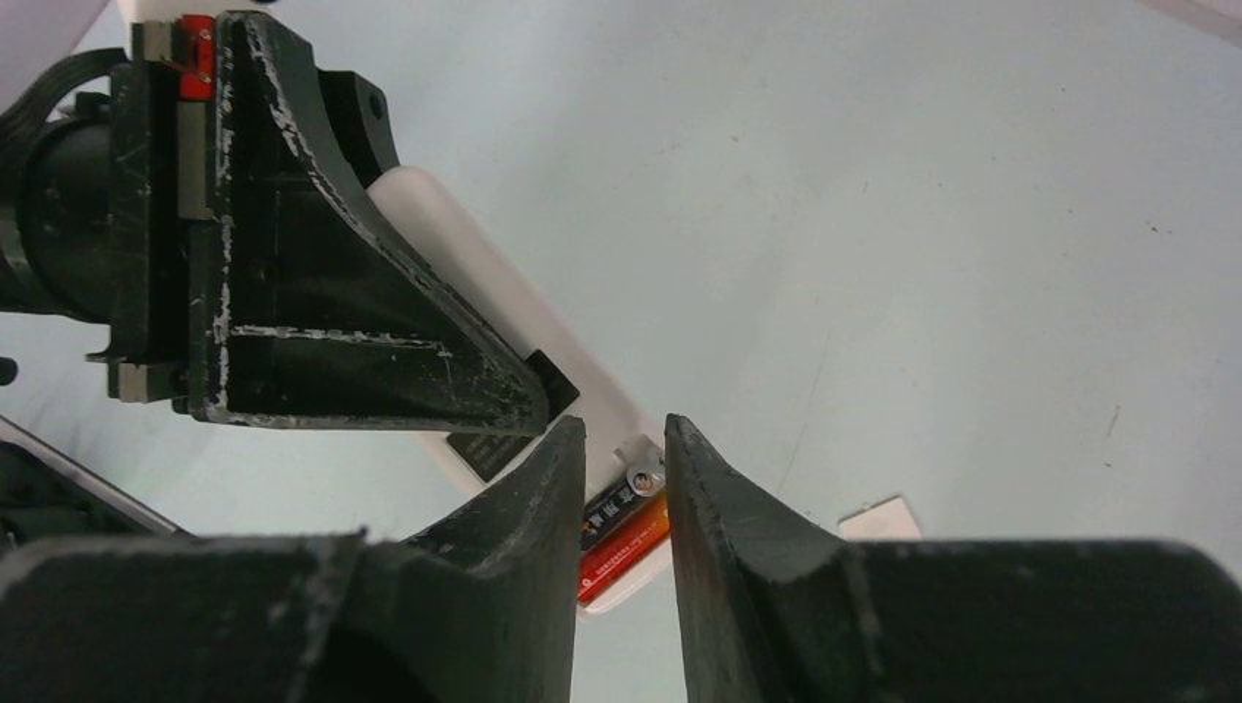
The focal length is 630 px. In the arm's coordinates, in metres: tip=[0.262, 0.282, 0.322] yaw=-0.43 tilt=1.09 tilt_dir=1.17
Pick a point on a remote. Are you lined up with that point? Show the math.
Remote: at (485, 280)
Going straight down, the gripper lands at: (629, 432)
Error right in the image ~ -0.037 m
Error up in the image ~ 0.040 m
Image right, in the arm's axes = (cos(yaw), sin(yaw)) = (cos(-0.43), sin(-0.43)) = (0.909, -0.417)
Image up, in the arm's axes = (-sin(yaw), cos(yaw)) = (0.417, 0.909)
Move = error right * image right + error up * image up = -0.037 * (0.909, -0.417) + 0.040 * (0.417, 0.909) = (-0.017, 0.052) m
Goal = tip + move = (0.262, 0.282) + (-0.017, 0.052) = (0.245, 0.334) m
Length of the move = sqrt((-0.017)**2 + 0.052**2) = 0.055 m
Lined up (within 0.02 m)? 0.055 >= 0.02, so no
